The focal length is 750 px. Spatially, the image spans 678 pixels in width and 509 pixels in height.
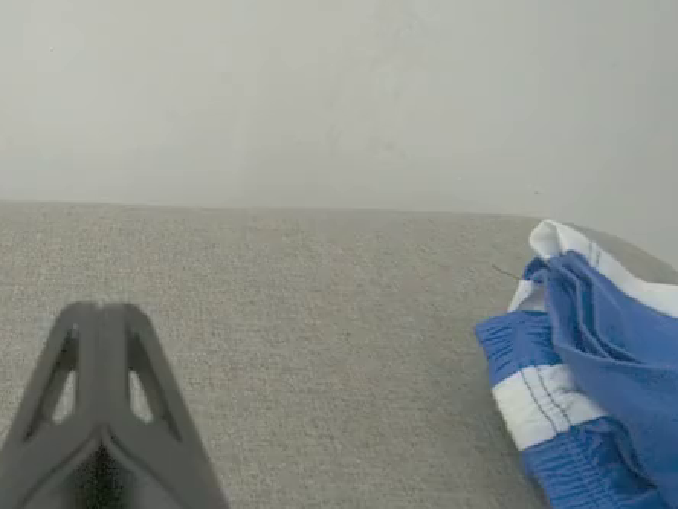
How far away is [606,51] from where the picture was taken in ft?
1.833

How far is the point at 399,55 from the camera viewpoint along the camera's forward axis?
1.731ft

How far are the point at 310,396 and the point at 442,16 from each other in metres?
0.314

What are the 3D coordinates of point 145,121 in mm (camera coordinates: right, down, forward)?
(-131, -92, 509)

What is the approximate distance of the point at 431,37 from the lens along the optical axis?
527 millimetres

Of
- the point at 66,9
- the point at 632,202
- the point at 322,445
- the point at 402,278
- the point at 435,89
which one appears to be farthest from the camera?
the point at 632,202

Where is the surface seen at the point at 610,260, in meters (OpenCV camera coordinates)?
(0.098, 0.002, 0.326)

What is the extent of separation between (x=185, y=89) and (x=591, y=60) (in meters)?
0.268

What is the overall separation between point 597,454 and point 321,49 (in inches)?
12.91

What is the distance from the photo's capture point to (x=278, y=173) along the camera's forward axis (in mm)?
556

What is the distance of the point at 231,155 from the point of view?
0.540m

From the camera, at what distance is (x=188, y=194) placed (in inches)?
21.58

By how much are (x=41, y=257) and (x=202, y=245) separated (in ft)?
0.270

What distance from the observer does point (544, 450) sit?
10.53 inches

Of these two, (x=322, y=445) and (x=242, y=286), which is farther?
(x=242, y=286)

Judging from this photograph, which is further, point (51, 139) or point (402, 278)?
point (51, 139)

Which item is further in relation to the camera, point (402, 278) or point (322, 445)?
point (402, 278)

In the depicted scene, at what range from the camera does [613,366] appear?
9.54 inches

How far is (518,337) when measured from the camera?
0.971ft

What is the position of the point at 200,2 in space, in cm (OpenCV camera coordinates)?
(-8.6, -16.2, 47.5)

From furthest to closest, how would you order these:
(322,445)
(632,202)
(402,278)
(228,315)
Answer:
1. (632,202)
2. (402,278)
3. (228,315)
4. (322,445)

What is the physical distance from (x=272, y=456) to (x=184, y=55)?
31.3 centimetres

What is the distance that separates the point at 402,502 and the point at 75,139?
350mm
